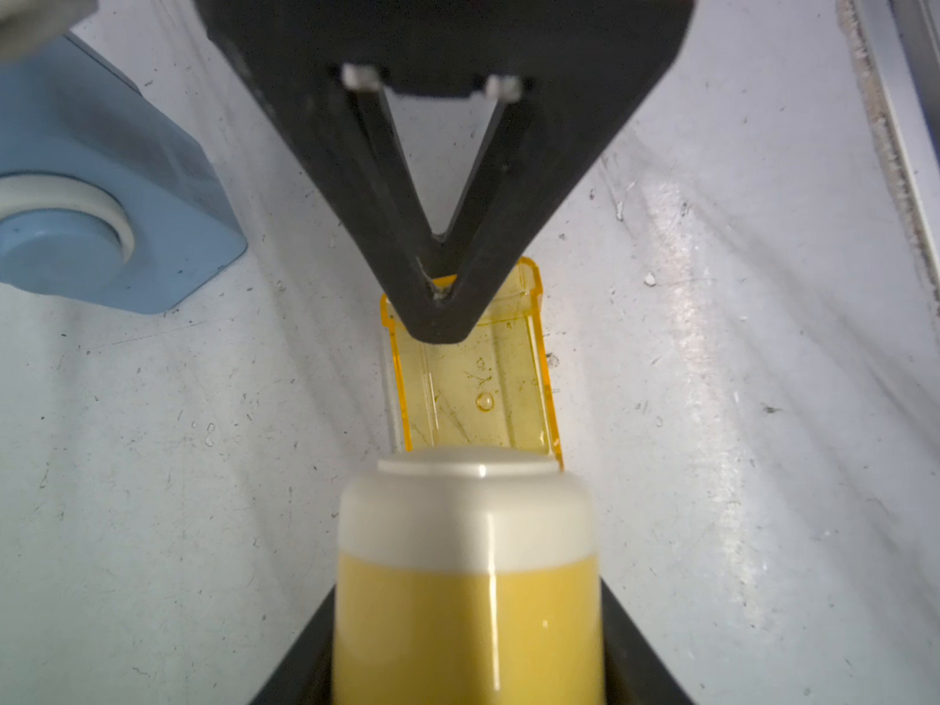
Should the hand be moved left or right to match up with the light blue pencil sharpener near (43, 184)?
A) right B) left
B
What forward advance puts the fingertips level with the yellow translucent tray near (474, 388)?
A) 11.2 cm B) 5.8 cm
B
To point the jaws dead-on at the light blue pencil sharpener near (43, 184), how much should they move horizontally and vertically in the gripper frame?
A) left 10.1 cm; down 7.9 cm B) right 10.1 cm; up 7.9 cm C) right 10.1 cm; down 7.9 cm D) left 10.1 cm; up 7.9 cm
D
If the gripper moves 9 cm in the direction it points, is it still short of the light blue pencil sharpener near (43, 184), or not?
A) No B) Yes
A
